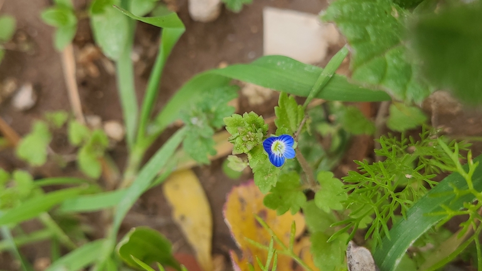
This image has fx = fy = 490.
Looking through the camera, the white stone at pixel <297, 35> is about 202 millimeters away.
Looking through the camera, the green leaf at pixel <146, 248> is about 173 millimeters away.
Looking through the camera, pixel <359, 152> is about 181 millimeters away.
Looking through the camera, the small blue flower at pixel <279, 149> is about 130 millimeters away.
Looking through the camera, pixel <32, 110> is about 229 millimeters away.
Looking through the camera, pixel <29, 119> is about 230 millimeters away.
